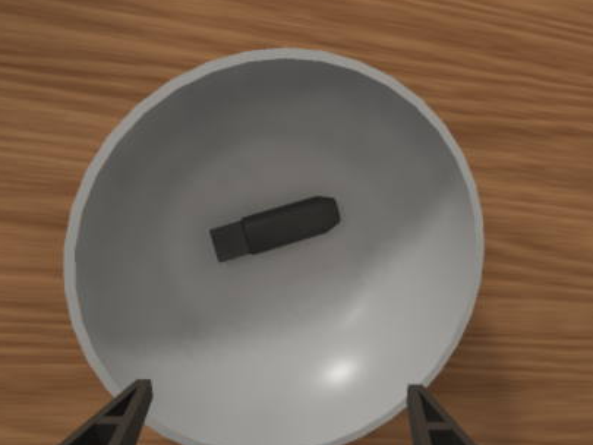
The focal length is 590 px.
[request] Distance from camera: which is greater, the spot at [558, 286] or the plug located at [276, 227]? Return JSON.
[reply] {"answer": "spot at [558, 286]"}
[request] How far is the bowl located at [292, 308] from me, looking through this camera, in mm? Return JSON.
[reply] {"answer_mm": 229}
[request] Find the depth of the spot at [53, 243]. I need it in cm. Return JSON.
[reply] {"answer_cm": 21.1}
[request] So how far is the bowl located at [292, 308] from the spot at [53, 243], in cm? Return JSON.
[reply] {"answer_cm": 9.0}
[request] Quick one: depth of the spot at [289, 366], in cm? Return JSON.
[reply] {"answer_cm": 22.5}
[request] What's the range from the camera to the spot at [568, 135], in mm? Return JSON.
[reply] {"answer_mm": 243}
